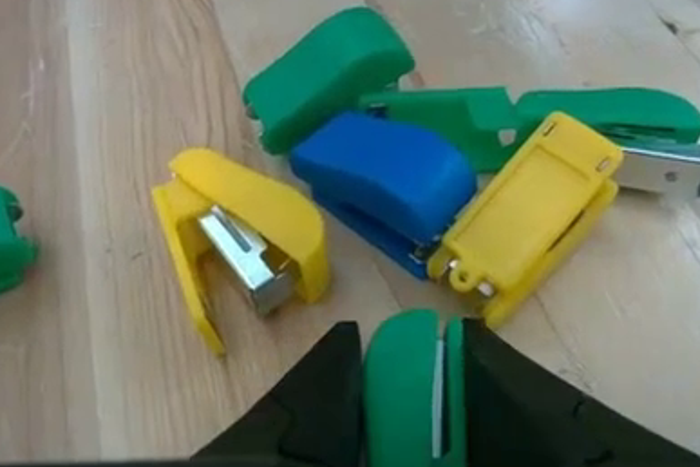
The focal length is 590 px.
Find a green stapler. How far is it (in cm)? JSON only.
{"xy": [409, 422], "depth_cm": 8.7}
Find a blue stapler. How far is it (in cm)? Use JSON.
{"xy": [384, 178], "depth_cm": 11.0}
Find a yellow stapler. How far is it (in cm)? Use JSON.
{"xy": [237, 250], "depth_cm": 11.2}
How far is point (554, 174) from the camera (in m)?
0.11
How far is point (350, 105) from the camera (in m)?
0.13
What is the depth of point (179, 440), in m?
0.11
